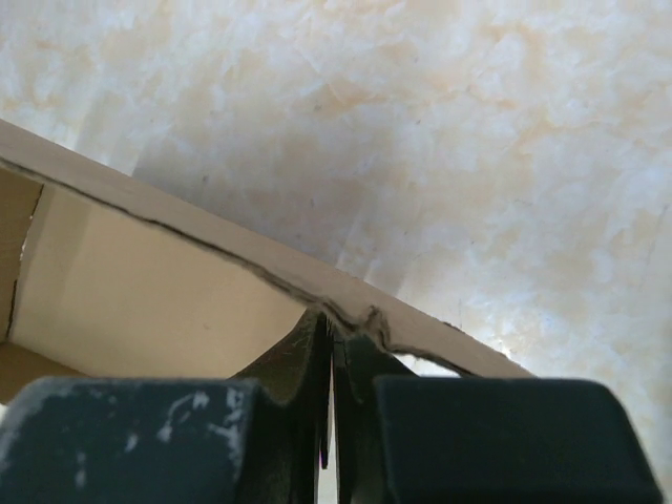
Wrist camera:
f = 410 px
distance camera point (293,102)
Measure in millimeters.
358 millimeters
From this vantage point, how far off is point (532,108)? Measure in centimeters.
31.5 centimeters
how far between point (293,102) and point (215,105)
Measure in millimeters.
75 millimeters
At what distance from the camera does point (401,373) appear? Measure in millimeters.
82 millimeters
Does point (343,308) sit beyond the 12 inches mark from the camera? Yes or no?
no
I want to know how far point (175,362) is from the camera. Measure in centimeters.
31.8 centimeters
